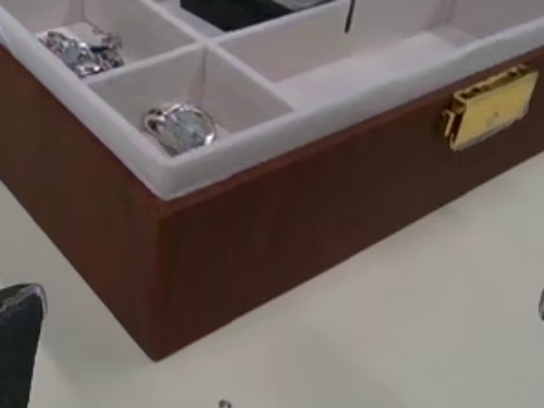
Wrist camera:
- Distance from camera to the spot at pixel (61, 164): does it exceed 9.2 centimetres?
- Yes.
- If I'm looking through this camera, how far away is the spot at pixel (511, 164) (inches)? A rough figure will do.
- 11 inches, roughly.
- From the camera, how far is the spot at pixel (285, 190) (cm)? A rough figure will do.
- That's 18 centimetres.
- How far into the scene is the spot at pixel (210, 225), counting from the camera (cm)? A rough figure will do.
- It's 17 centimetres away.
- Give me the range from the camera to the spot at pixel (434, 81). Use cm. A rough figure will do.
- 20 centimetres from the camera.
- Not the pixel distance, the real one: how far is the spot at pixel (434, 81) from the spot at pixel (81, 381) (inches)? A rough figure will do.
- I'd say 5 inches.
